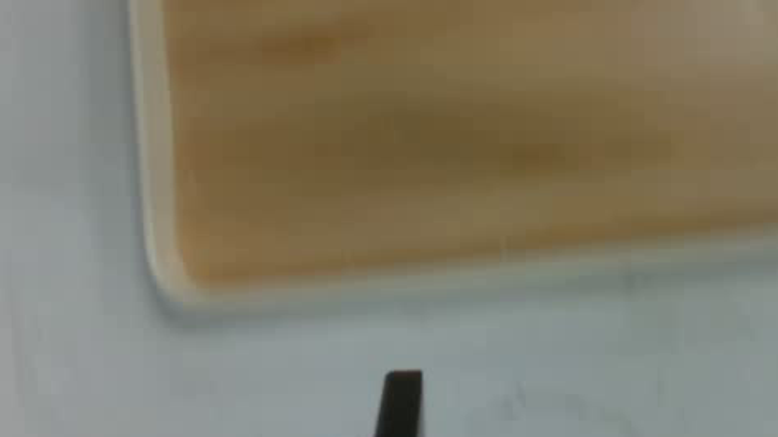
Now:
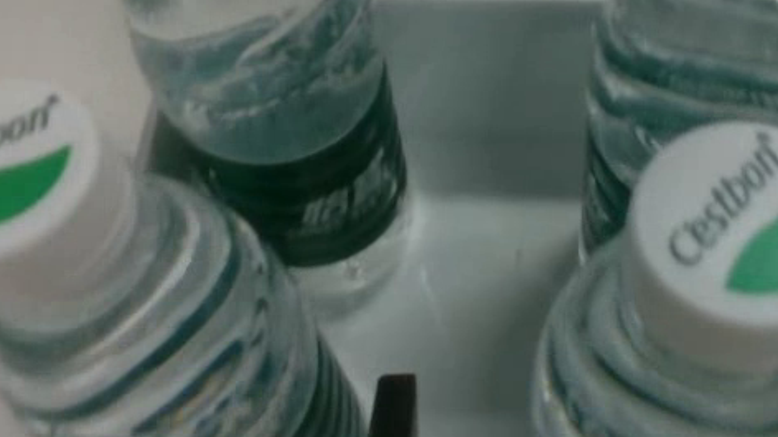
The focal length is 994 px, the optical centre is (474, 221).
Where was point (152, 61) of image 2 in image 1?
out of view
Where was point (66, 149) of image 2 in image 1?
out of view
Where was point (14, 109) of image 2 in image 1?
out of view
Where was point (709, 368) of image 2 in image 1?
out of view
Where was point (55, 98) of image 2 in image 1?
out of view
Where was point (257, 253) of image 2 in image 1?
out of view
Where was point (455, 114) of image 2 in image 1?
out of view
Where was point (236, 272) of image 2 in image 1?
out of view
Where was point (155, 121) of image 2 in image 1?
out of view
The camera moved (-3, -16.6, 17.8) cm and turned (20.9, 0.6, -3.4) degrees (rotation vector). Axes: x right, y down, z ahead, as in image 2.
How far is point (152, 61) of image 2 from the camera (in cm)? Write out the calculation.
Same point in image 1: out of view, so can't triangulate
Depth by eye ≈ 22.6 cm
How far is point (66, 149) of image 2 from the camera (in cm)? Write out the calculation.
Same point in image 1: out of view, so can't triangulate
Depth by eye ≈ 14.7 cm
